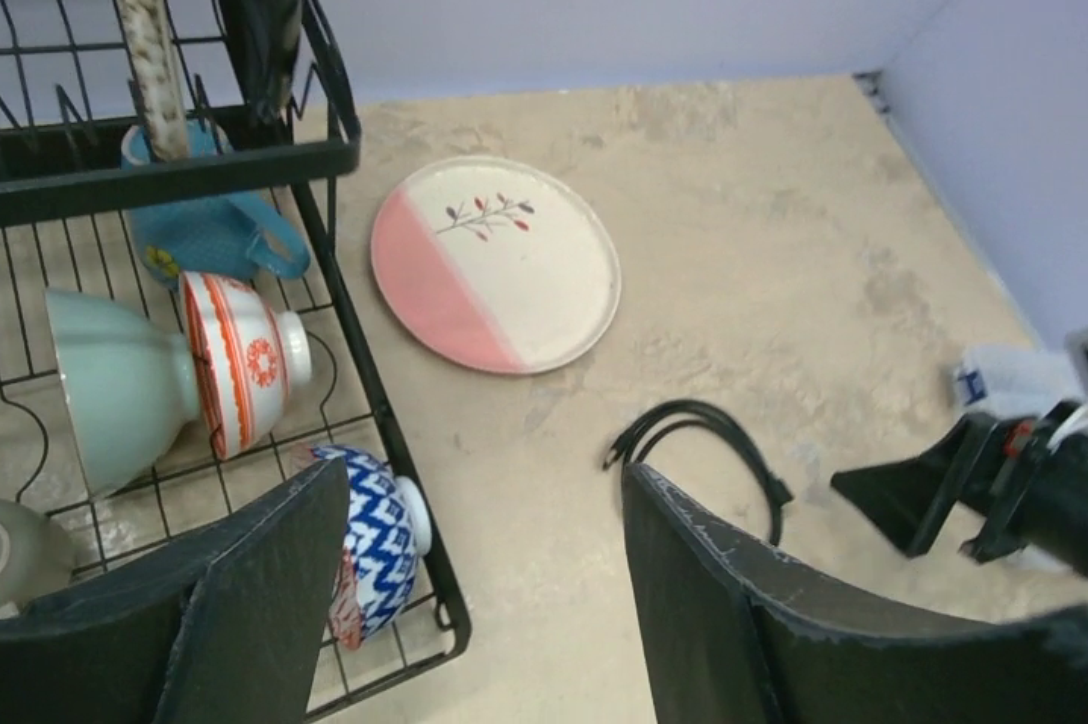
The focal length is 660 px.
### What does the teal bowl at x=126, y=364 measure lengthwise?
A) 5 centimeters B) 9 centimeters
B)

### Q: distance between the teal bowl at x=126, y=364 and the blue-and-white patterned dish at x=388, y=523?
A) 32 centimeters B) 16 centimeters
B)

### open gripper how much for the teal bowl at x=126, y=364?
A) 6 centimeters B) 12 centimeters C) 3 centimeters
A)

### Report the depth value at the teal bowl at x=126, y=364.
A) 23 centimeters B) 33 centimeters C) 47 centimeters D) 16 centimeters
B)

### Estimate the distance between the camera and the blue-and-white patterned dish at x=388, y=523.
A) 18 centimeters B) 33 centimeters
B)

